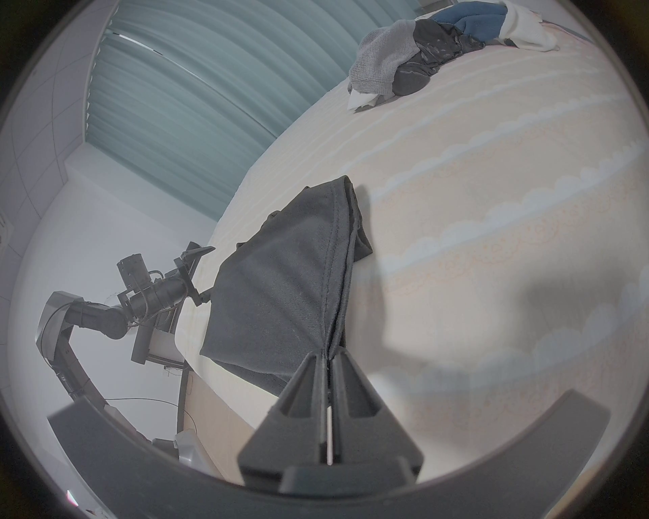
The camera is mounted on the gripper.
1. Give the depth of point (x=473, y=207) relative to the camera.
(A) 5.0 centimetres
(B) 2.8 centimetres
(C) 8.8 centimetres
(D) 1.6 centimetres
C
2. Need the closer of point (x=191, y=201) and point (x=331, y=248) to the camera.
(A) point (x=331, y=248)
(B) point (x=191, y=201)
A
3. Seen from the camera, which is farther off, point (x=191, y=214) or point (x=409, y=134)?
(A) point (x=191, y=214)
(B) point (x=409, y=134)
A
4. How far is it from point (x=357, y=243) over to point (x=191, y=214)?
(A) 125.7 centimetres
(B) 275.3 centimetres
B
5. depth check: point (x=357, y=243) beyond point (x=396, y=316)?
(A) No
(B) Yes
B
